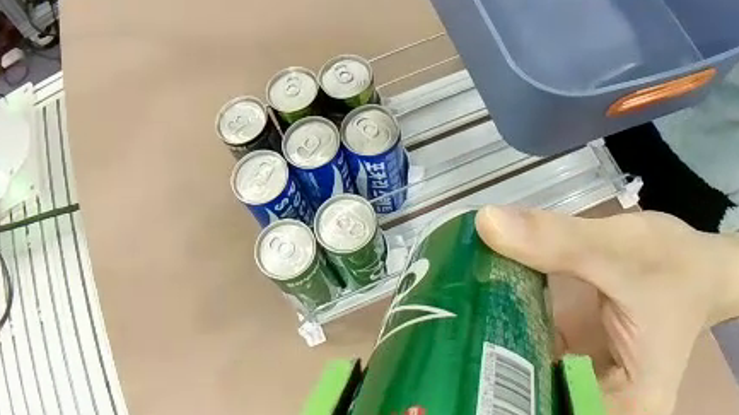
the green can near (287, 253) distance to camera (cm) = 49
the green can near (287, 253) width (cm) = 5
